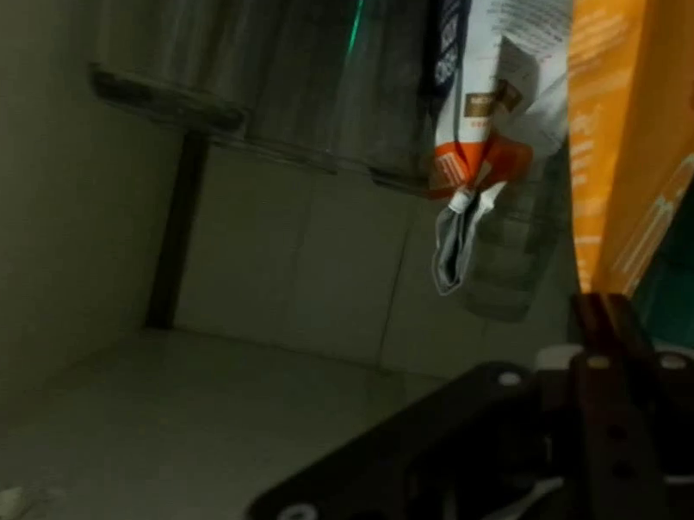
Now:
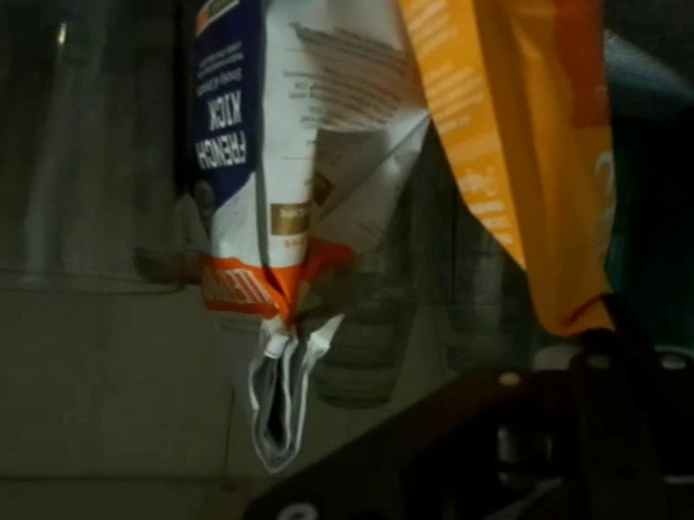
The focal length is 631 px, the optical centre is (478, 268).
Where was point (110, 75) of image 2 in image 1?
[387, 14]
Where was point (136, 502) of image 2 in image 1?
[314, 369]
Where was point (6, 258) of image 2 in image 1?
[309, 137]
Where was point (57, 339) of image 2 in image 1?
[265, 233]
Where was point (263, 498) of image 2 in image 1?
on the gripper
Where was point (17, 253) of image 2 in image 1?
[317, 135]
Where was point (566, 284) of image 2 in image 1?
moved
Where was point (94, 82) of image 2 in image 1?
[376, 18]
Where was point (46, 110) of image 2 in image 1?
[344, 35]
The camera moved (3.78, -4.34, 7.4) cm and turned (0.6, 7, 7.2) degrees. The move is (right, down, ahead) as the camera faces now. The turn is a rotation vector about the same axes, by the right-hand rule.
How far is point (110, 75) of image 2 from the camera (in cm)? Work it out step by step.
In image 1: (387, 14)
Lens distortion: small
Without the rotation = (387, 14) rotated by (-0.6, -7, -7.2) degrees = (275, 33)
Shift in x = 275 − 110 = 165 px
Pixels from centre = 275 − 478 = -203 px
Depth = (focal length × move right − pixels from centre × move ahead) / shift = (631 × 3.78 − (-203) × 7.4) / 165 = (2385.18 − (-1502.2)) / 165 = 3887.38 / 165 = 23.6 cm
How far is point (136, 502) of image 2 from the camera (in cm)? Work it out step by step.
In image 1: (314, 369)
Lens distortion: small
Without the rotation = (314, 369) rotated by (-0.6, -7, -7.2) degrees = (244, 405)
Shift in x = 244 − 136 = 108 px
Pixels from centre = 244 − 478 = -234 px
Depth = (focal length × move right − pixels from centre × move ahead) / shift = (631 × 3.78 − (-234) × 7.4) / 108 = (2385.18 − (-1731.6)) / 108 = 4116.78 / 108 = 38.1 cm
